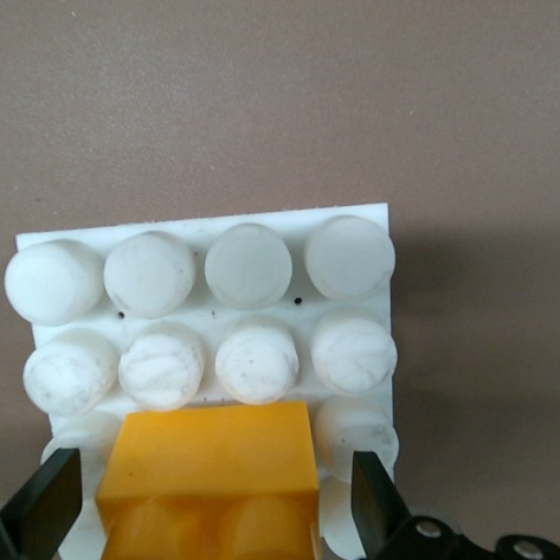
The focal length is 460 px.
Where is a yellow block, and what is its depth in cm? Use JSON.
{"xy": [208, 486], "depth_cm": 12.7}
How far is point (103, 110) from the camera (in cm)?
14.4
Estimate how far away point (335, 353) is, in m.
0.145
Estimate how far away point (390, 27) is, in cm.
13.9
